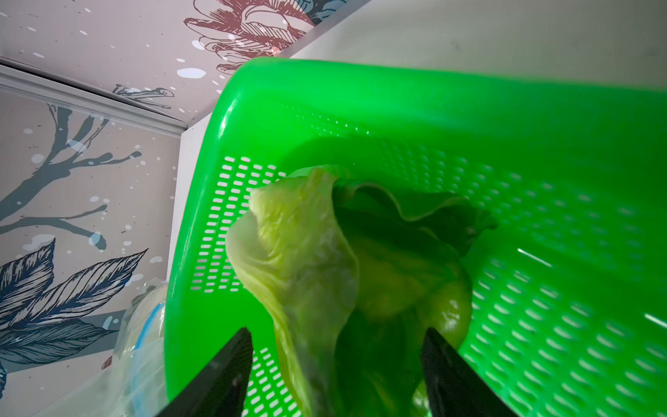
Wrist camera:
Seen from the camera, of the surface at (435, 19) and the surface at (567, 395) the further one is the surface at (435, 19).
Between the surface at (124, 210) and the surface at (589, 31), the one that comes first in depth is the surface at (589, 31).
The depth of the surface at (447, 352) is 0.075 meters.
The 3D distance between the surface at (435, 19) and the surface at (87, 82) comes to 0.711 meters.
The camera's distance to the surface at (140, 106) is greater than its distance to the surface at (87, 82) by 0.080 meters.
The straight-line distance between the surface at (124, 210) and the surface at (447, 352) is 0.770 meters.
